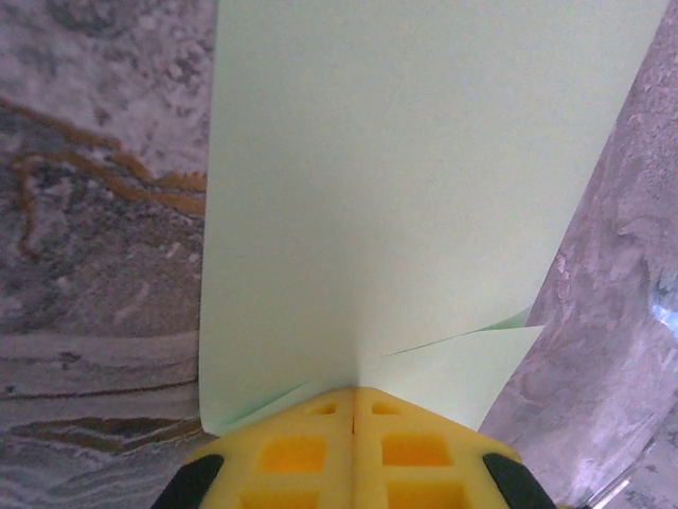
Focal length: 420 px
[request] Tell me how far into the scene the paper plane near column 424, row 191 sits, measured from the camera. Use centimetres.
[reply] Around 7.8 centimetres
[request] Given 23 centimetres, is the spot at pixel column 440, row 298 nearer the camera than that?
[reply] Yes
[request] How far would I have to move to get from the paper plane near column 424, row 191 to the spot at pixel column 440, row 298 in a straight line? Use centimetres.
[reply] Around 3.0 centimetres
